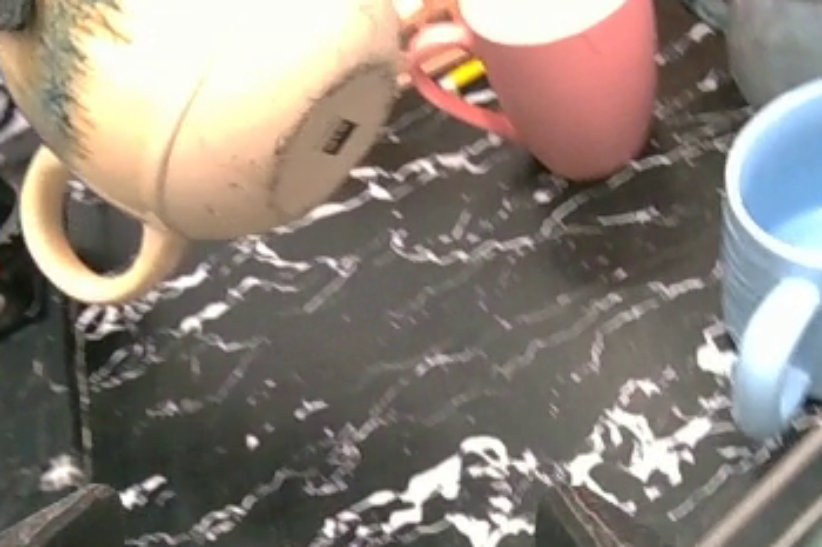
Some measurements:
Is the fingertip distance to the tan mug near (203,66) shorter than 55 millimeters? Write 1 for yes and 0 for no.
0
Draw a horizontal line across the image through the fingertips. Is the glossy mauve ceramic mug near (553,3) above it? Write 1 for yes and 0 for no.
1.
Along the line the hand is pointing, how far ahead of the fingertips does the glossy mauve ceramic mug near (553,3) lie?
303 millimeters.
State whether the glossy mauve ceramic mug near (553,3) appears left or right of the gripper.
Right.
